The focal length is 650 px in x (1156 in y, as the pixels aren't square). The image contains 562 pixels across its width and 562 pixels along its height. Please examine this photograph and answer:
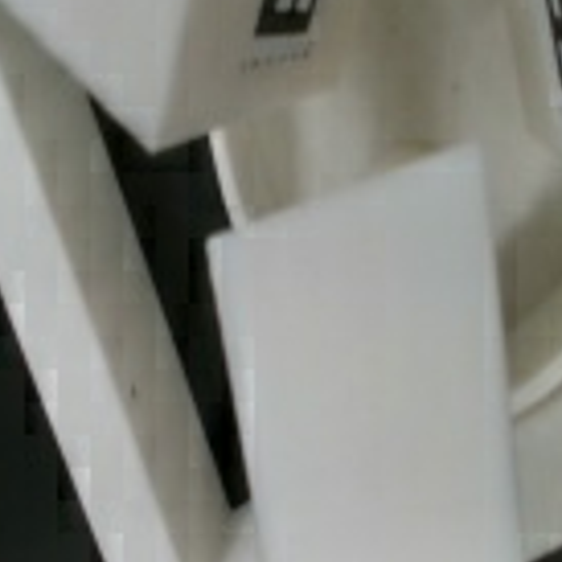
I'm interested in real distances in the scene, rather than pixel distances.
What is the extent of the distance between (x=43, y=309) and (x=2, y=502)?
76mm

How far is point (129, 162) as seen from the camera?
7.38 inches

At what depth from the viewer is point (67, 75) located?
0.180 metres

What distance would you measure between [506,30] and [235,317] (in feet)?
0.306

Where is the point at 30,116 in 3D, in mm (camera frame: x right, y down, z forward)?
(-61, -23, 164)

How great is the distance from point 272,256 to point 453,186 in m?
0.022

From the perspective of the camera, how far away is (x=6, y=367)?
8.35 inches

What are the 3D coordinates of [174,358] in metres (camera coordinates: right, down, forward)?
(-0.031, 0.013, 0.194)

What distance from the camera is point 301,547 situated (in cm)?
8.7

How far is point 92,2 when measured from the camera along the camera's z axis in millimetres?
81

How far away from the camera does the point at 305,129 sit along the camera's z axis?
0.544ft

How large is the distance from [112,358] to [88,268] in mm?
14

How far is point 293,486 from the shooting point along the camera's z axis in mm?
85

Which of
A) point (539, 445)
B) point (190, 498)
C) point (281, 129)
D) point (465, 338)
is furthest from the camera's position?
point (190, 498)

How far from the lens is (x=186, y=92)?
8.5 centimetres

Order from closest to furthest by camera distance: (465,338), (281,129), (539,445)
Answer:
(465,338)
(539,445)
(281,129)

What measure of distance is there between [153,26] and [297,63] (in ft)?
0.134

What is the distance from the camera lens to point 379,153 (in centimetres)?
16.1

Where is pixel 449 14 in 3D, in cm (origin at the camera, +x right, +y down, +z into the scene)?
(3.9, -3.5, 15.0)

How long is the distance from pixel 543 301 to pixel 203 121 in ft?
0.328

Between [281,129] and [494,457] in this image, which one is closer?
[494,457]

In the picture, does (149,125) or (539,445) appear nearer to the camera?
(149,125)
